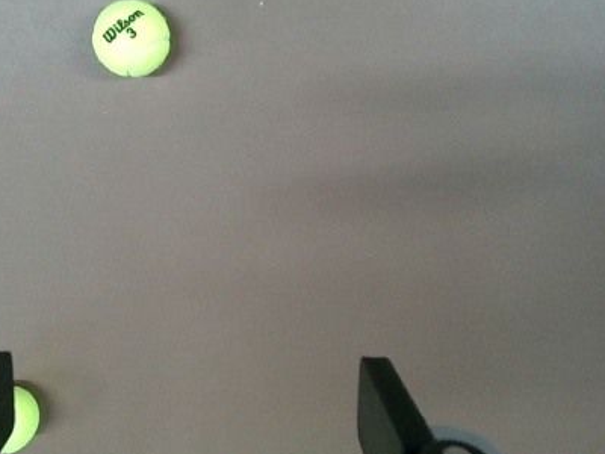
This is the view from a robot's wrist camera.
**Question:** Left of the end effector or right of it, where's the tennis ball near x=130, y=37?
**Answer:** Left

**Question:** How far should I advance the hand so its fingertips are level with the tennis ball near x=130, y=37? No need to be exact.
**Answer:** 35 cm

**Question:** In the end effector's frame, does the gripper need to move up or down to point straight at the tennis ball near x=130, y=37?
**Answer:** Up

